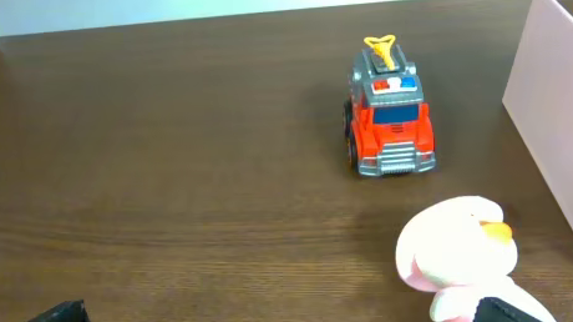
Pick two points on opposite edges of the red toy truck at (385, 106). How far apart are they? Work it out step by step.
True size: about 10.8 cm
Edge pixels: (379, 38), (392, 173)
Size in the image = sqrt((392 - 379)^2 + (173 - 38)^2) = 136 px
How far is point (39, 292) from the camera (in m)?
0.28
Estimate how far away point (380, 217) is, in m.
0.29
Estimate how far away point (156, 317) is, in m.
0.26
